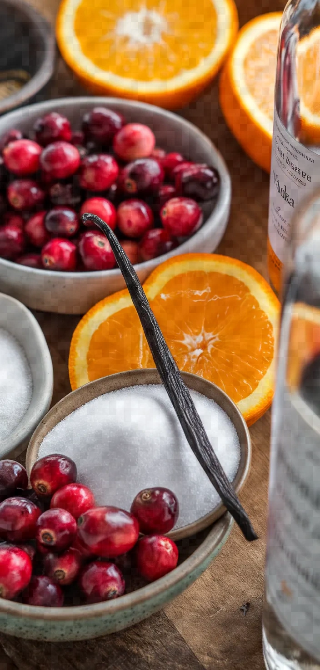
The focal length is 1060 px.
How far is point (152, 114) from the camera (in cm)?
48.9
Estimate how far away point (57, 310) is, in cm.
44.0
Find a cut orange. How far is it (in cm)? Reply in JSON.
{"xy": [191, 328], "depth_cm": 41.2}
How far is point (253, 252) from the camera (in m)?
0.468
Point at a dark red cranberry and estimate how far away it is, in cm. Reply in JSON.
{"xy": [107, 530], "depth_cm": 32.2}
